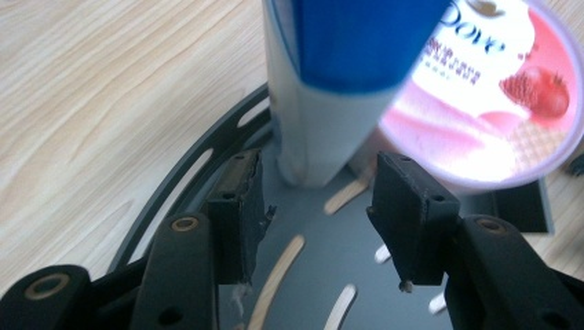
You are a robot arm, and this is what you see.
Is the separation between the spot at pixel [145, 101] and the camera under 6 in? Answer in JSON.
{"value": false}

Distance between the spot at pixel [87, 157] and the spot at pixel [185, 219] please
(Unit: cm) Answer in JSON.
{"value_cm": 15.0}

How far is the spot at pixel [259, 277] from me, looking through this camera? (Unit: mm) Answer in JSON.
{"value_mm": 171}

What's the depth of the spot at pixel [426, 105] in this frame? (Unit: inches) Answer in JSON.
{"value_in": 4.7}

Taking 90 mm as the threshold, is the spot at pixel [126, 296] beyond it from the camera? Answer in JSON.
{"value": false}

